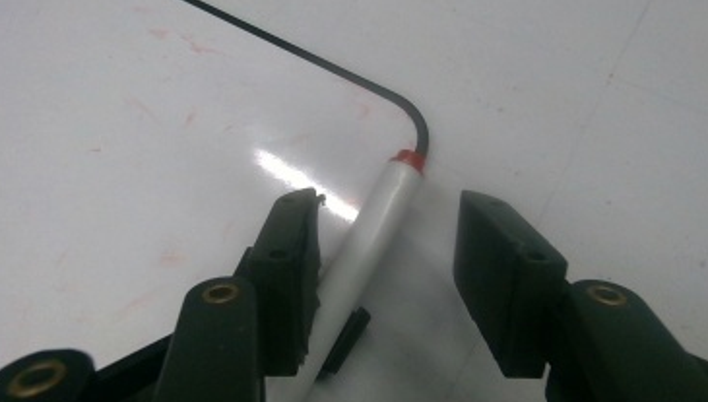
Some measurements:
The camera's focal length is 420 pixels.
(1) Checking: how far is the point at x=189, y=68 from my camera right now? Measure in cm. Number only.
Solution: 14.8
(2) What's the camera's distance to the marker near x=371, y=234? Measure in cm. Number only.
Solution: 11.1
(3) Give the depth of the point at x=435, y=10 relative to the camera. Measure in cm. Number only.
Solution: 16.6
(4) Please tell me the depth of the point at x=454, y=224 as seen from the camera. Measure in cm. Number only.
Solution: 12.2
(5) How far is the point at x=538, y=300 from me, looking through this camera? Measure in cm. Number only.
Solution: 7.1
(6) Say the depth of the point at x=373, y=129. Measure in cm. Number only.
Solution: 13.4
